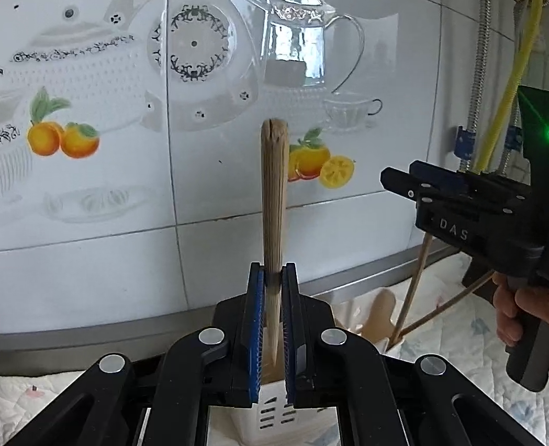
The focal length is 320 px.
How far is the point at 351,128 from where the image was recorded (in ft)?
1.081

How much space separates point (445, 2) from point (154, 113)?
15.01 inches

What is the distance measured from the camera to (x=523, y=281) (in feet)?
0.487

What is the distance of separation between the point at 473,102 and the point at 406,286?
27.9cm

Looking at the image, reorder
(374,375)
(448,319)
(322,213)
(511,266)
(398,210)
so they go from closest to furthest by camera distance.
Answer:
(374,375)
(511,266)
(322,213)
(398,210)
(448,319)

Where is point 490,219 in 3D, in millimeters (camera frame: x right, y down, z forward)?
(126, 1, 159)

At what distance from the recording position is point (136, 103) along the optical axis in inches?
9.09

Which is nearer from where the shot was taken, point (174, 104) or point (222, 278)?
point (174, 104)

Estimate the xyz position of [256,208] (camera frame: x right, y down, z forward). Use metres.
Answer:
(-0.018, -0.015, 0.324)

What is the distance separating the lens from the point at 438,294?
0.511 m

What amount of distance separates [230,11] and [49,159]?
19.7 cm

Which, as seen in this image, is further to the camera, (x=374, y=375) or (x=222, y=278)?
(x=222, y=278)

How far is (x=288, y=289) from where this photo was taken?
0.104 meters

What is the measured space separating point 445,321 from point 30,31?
2.133ft

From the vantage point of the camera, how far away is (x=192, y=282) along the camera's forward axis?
334 millimetres

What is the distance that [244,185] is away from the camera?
12.06 inches

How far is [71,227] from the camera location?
0.825 ft
